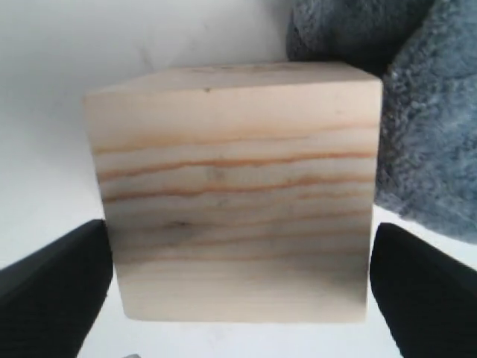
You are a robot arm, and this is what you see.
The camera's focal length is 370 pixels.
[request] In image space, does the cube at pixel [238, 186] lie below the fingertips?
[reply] No.
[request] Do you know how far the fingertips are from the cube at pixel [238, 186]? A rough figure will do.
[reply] 3 cm.
